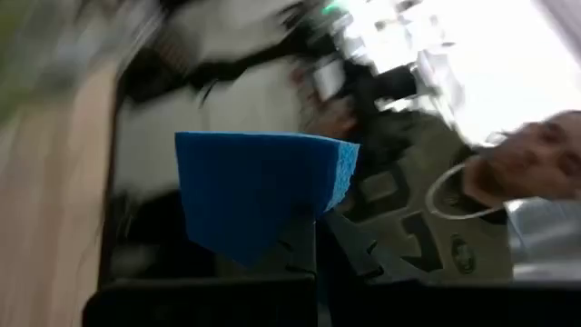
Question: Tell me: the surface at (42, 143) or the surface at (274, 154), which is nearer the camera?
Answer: surface at (274, 154)

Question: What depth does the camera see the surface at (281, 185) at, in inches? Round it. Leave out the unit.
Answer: 4

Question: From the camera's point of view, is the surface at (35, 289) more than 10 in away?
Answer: Yes

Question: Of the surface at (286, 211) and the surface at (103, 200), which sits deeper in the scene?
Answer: surface at (103, 200)

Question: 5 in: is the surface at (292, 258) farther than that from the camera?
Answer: No

